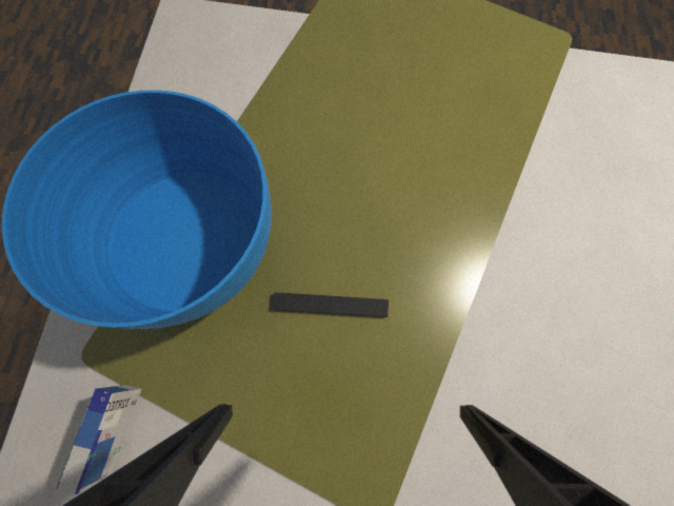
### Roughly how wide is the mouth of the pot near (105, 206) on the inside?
5.7 inches

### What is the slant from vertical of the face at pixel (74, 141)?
3 degrees

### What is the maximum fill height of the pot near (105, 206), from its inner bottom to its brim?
3.0 inches

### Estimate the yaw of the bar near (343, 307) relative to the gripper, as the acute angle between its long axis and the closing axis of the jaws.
3 degrees

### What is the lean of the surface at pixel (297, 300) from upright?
90 degrees

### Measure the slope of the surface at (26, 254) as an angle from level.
88 degrees

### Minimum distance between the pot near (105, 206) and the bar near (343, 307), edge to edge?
0.9 inches

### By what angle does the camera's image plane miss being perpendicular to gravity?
16 degrees

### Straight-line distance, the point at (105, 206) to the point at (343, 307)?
7.8 inches

